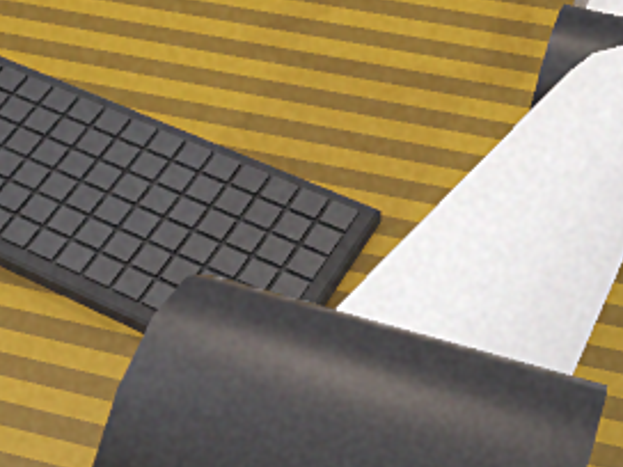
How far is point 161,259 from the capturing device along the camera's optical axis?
2.544 ft

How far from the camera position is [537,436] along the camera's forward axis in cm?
23.3

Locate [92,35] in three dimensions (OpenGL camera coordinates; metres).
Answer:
(-0.141, 0.127, -0.910)

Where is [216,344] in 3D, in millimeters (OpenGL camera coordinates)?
(-16, -19, -244)

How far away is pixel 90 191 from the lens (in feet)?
2.645

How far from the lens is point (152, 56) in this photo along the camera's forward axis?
2.945 feet

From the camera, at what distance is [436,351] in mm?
251

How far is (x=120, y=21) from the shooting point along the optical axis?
91.7 centimetres

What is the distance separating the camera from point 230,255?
77.7 cm

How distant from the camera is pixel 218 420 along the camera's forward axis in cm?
23.5

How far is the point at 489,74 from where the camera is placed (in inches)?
34.85
